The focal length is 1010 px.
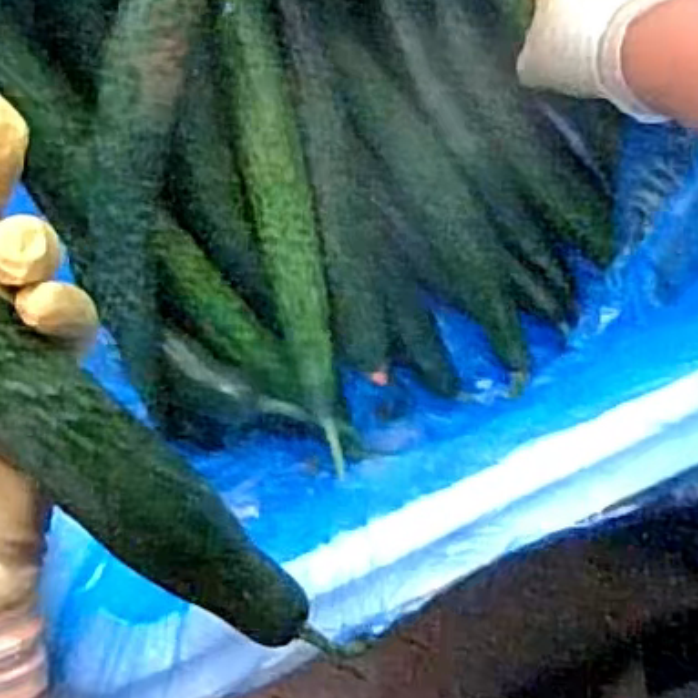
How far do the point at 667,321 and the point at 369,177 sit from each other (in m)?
0.169

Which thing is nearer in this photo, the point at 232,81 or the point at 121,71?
the point at 121,71

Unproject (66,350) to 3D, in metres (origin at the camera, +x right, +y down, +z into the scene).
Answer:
(-0.077, 0.000, 0.274)

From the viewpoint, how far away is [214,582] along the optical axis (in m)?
0.290

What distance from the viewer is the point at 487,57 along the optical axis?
59.4 cm

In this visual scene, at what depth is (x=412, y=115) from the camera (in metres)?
0.561

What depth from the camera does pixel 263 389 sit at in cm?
52.0

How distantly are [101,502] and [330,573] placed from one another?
3.44 inches

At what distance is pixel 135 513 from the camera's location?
0.905 feet

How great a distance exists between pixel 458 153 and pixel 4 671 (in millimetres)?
382

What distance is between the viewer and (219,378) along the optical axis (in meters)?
0.508

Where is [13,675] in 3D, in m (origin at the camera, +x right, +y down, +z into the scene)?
(-0.091, 0.087, 0.276)

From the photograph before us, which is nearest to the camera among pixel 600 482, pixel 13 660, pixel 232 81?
pixel 13 660

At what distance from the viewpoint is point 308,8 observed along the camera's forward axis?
1.792ft

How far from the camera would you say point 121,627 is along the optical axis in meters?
0.321

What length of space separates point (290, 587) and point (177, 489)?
4.9 cm

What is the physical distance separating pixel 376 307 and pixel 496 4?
0.219 metres

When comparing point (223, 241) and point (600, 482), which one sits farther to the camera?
point (223, 241)

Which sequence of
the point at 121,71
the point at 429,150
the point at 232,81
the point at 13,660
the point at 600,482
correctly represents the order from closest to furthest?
1. the point at 13,660
2. the point at 600,482
3. the point at 121,71
4. the point at 232,81
5. the point at 429,150

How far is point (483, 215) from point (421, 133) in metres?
0.058

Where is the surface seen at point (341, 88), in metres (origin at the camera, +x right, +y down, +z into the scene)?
(-0.004, -0.143, 0.544)

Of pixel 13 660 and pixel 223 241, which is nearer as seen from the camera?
pixel 13 660

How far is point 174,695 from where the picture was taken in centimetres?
32.6
